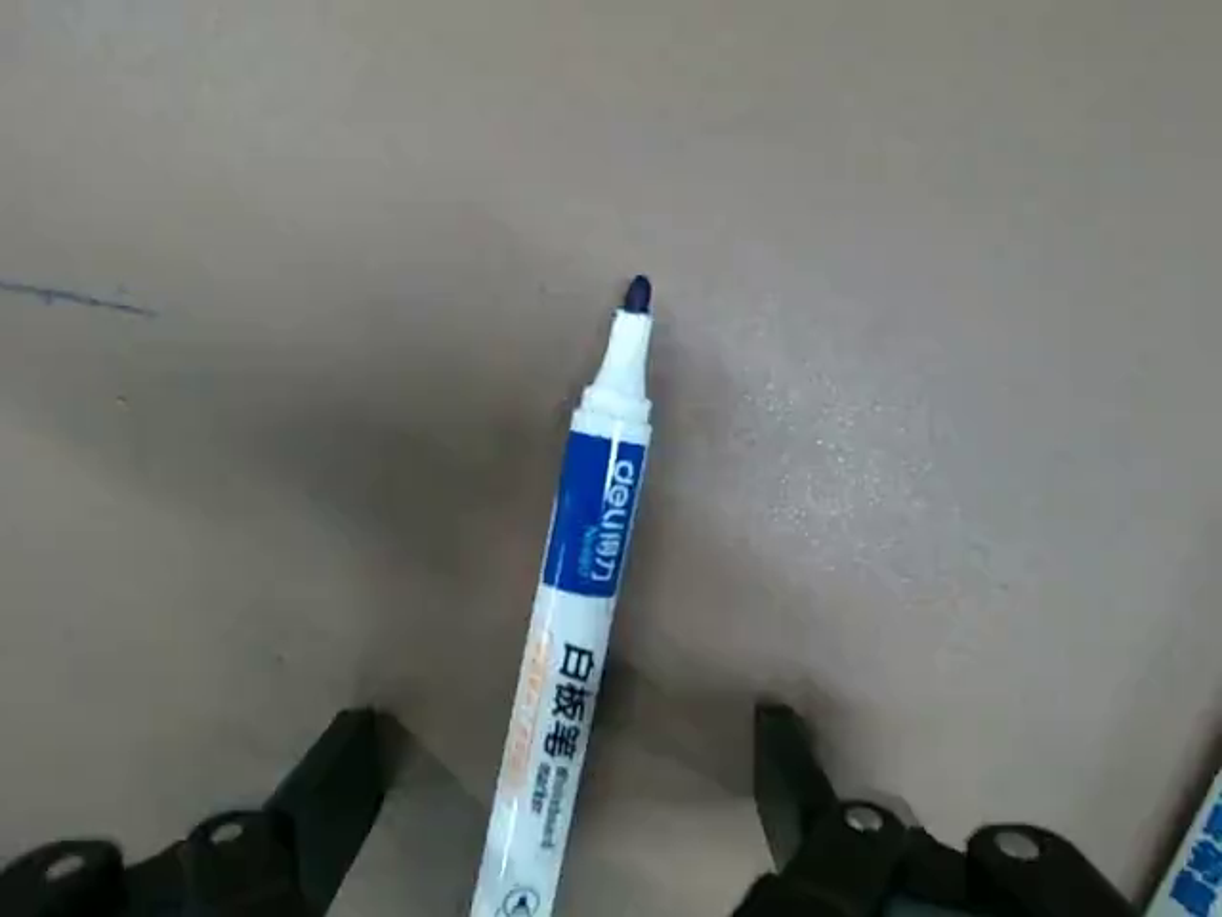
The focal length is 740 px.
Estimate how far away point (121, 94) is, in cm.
14.2
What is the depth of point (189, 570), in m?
0.146
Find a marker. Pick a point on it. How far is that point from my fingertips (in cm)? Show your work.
Where the fingertips would meet: pixel (572, 721), depth ≈ 15.6 cm
Marker: pixel (608, 430), depth ≈ 13.1 cm
Forward = object depth - fingertip depth = 13.1 - 15.6 = -2.5 cm
Right of the fingertips ≈ 0.8 cm
Down from the fingertips ≈ -6.0 cm
Distance = sqrt(forward^2 + right^2 + down^2) = sqrt((-2.5)^2 + 0.8^2 + (-6.0)^2) = 6.5 cm
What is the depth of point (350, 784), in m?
0.128
